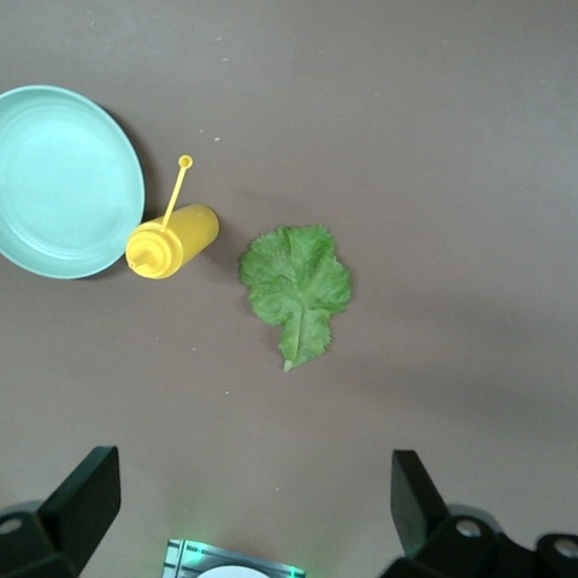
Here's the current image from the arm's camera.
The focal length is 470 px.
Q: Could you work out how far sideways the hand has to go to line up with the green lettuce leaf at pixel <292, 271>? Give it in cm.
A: right 1.5 cm
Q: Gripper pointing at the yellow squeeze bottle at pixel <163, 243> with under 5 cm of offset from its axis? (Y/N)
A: N
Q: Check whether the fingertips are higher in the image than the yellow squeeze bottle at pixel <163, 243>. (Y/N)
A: N
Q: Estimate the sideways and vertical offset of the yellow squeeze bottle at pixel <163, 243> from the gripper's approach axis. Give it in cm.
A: left 8.8 cm; up 7.3 cm
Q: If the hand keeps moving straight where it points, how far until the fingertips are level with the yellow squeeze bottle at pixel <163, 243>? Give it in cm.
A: 21.4 cm
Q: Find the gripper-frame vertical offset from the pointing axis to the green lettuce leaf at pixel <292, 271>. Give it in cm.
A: up 4.1 cm
